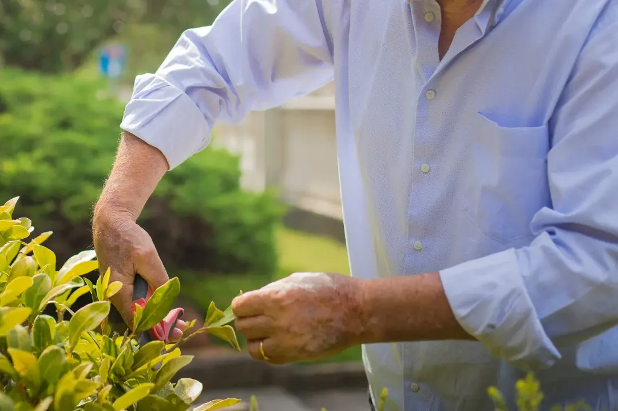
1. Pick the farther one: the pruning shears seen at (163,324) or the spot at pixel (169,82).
spot at pixel (169,82)
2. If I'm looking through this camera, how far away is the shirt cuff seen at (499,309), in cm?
115.2
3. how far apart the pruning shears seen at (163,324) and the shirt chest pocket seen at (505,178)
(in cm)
42.0
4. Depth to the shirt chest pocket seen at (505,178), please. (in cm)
132.0
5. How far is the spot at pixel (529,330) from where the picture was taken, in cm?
115.3
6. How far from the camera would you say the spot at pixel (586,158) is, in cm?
119.8
